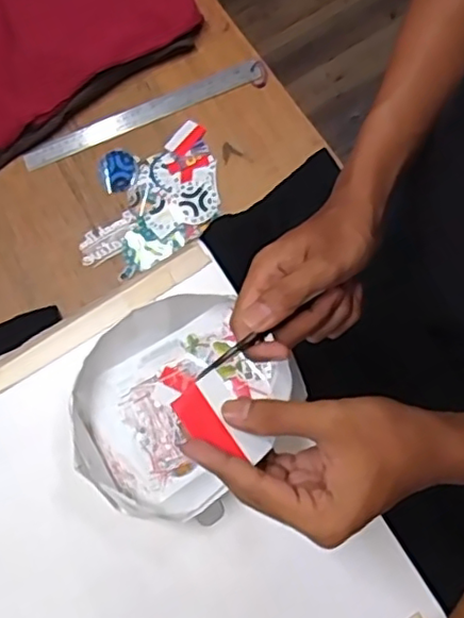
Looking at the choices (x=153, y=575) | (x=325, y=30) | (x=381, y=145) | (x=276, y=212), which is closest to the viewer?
(x=381, y=145)

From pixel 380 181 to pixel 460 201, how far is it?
106 mm

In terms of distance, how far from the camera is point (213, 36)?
831 mm

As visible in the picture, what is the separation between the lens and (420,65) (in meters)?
0.434

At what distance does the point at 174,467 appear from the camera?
0.572 m

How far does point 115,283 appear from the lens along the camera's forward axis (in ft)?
2.615

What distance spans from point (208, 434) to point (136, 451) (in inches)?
8.47

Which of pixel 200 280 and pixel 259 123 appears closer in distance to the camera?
pixel 200 280

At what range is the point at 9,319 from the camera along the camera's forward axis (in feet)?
2.592

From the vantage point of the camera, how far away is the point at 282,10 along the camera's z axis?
1.705 metres

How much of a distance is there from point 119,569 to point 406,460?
320 mm

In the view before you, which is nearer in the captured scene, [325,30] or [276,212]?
[276,212]

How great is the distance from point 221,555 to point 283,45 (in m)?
1.451

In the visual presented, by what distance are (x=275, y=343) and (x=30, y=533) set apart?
0.312 meters

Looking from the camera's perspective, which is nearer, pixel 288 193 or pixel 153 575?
pixel 153 575

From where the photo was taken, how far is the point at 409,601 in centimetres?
54.6

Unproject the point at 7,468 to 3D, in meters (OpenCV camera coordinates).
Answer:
(-0.196, 0.138, 0.599)

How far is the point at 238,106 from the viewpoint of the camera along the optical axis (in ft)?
2.677

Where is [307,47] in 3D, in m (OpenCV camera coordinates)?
(0.208, -0.729, 1.673)

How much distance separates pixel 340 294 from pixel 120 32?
0.569 metres

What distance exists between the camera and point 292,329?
1.406ft

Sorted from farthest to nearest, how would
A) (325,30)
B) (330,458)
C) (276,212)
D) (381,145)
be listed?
(325,30) → (276,212) → (381,145) → (330,458)

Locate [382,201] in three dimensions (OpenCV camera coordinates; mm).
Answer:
(109, -78, 443)
